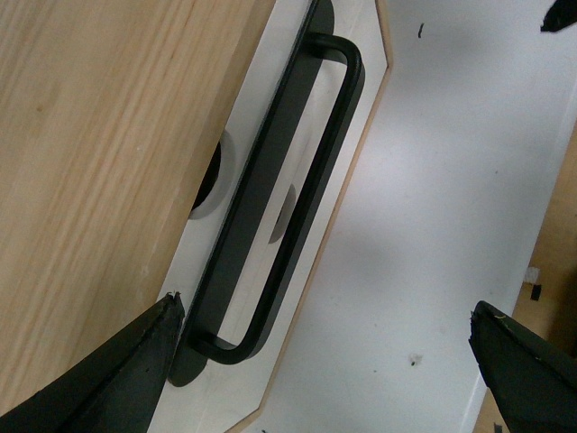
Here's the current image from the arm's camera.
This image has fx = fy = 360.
Input: For the fingertips to meet the handle at (x=339, y=116), what sideways, vertical and forward/back shift is required? Use mm.
Output: Roughly 17 millimeters right, 25 millimeters up and 104 millimeters forward.
